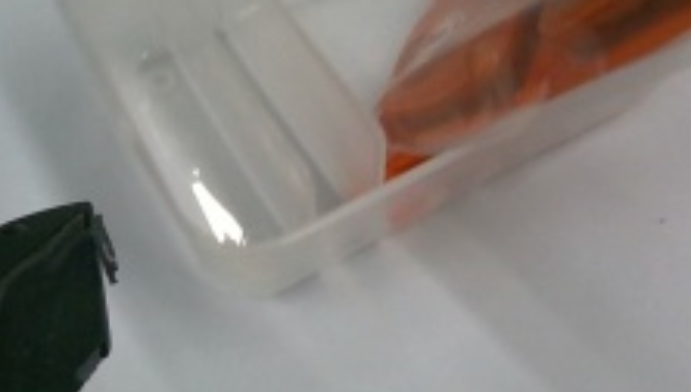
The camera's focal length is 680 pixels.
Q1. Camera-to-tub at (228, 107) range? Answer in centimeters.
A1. 28.2 cm

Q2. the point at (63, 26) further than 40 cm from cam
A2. no

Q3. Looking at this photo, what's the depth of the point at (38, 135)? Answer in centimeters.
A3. 27.1 cm

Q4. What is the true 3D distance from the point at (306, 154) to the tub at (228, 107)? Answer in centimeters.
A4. 4.0 cm

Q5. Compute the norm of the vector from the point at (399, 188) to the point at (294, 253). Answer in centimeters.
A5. 3.8 cm

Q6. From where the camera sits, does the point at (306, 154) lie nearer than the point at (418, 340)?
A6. no

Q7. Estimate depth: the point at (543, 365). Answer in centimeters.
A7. 22.8 cm

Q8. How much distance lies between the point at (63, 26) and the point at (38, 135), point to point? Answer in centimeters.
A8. 6.0 cm

